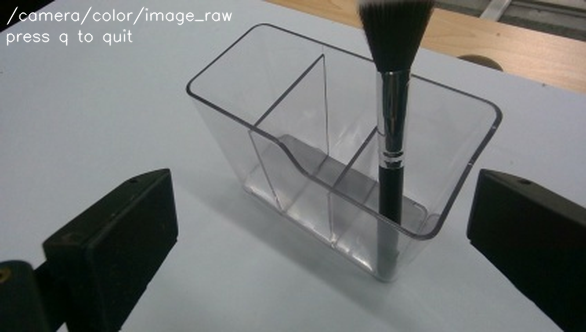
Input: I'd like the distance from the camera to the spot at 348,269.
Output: 190 mm
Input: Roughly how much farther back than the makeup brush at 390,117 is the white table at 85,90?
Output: 185 mm
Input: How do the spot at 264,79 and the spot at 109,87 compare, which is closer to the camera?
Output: the spot at 264,79
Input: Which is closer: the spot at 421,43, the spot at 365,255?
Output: the spot at 365,255
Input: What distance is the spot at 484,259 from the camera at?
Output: 182 mm
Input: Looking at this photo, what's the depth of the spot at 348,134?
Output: 200 mm
